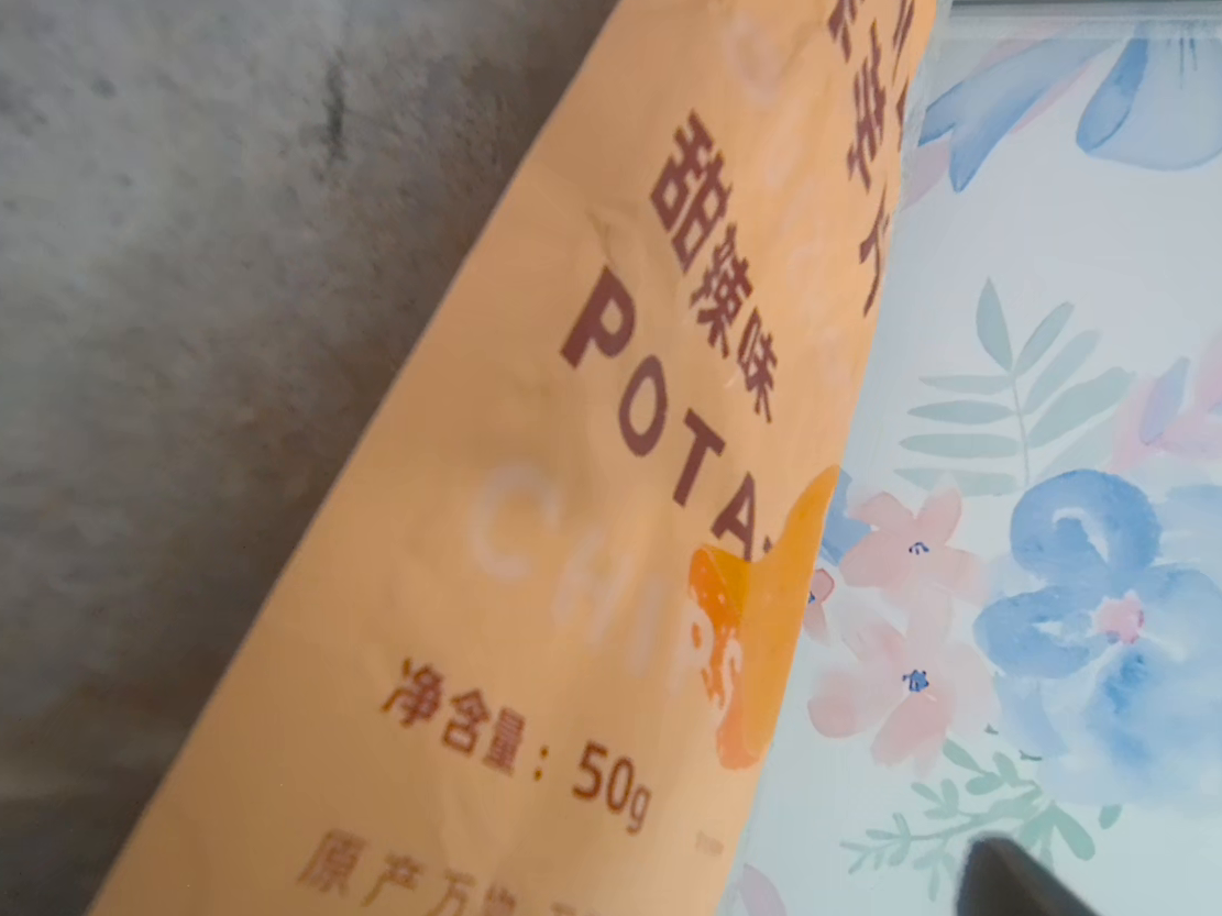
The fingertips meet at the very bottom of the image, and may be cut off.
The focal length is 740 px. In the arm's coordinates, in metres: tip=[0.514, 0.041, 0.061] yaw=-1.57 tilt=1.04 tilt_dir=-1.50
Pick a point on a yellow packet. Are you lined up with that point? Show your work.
Yellow packet: pixel (404, 905)
Spot straight below the gripper: (603, 865)
Error right in the image ~ -0.027 m
Error up in the image ~ 0.018 m (measured in the arm's xy plane; from this camera angle, the point appears below the landing spot)
Image right, in the arm's axes = (cos(yaw), sin(yaw)) = (cos(-1.57), sin(-1.57)) = (0.001, -1.000)
Image up, in the arm's axes = (-sin(yaw), cos(yaw)) = (1.000, 0.001)
Move = error right * image right + error up * image up = -0.027 * (0.001, -1.000) + 0.018 * (1.000, 0.001) = (0.018, 0.027) m
New position = tip + move = (0.514, 0.041) + (0.018, 0.027) = (0.532, 0.068) m
Length of the move = sqrt(0.018**2 + 0.027**2) = 0.032 m
Lined up (within 0.02 m)? 0.032 >= 0.02, so no
